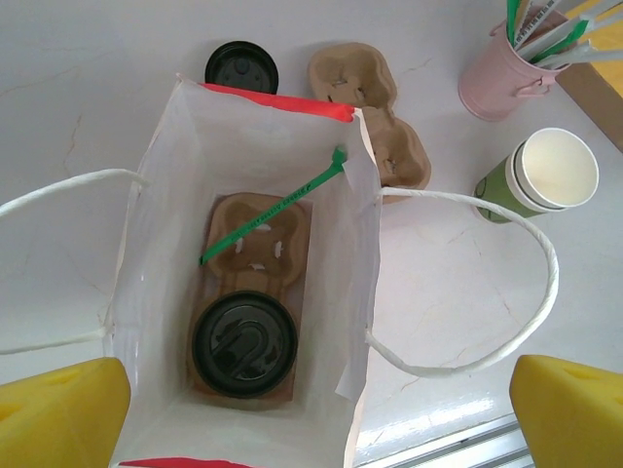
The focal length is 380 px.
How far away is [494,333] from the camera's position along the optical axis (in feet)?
1.56

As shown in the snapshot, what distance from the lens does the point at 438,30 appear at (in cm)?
57.3

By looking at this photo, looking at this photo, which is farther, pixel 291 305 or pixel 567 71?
pixel 567 71

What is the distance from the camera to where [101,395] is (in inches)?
3.32

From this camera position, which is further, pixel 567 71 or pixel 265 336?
pixel 567 71

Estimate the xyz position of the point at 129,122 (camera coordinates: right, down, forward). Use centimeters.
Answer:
(-23.0, -14.0, 47.9)

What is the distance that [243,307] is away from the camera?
0.32m

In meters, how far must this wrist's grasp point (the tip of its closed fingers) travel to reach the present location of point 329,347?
0.20

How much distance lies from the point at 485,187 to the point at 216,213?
325mm

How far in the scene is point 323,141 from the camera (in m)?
0.27

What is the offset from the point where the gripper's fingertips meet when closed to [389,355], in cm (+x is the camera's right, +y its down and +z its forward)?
(3.3, 1.9, 7.7)

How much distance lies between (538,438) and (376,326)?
0.38 metres

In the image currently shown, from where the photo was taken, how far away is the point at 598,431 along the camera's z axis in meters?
0.07

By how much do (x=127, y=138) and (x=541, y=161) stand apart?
50.1cm

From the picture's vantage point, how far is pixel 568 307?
497 mm

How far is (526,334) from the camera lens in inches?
5.08

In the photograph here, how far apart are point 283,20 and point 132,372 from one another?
0.51m

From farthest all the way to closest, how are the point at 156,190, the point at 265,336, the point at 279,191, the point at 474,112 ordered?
the point at 474,112 → the point at 279,191 → the point at 265,336 → the point at 156,190

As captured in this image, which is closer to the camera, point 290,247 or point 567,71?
point 290,247

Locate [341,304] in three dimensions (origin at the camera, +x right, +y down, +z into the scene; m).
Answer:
(0.021, 0.051, 0.275)

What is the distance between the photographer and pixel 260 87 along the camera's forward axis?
1.616 ft

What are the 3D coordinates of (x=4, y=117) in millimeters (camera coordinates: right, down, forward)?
(-374, -141, 461)

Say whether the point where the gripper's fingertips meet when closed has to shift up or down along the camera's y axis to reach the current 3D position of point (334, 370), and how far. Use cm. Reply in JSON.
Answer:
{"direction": "down", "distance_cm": 6.0}

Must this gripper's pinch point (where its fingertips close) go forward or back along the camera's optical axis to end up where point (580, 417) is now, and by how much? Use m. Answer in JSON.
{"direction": "back", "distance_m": 0.023}

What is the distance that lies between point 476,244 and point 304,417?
0.32m

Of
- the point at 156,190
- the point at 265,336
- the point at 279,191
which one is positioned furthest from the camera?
the point at 279,191

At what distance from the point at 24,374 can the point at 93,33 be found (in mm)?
426
